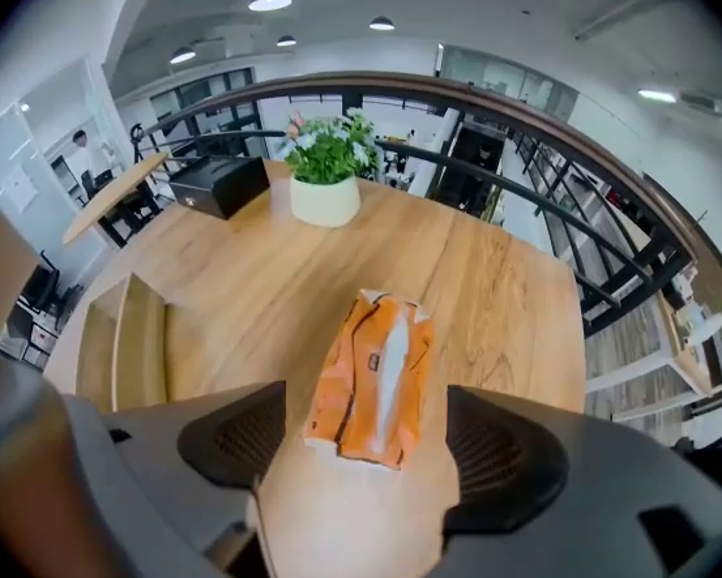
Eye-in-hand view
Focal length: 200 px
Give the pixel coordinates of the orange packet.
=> (374, 376)
